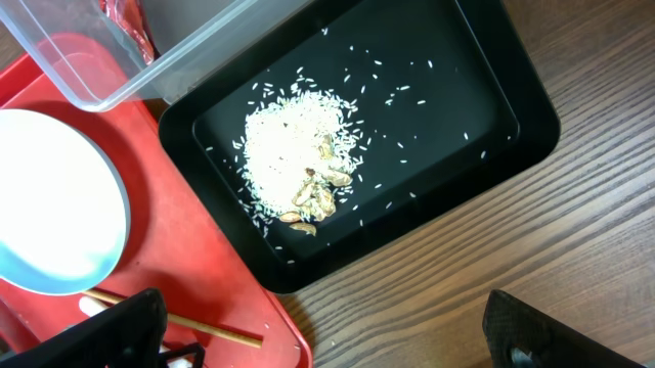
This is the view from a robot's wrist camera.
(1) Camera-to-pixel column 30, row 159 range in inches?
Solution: about 12.6 inches
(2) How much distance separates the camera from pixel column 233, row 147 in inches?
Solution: about 11.9 inches
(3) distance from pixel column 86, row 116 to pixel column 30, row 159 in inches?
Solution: about 3.0 inches
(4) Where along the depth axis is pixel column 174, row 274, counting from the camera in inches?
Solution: about 13.4 inches
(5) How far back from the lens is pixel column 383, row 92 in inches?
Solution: about 11.0 inches
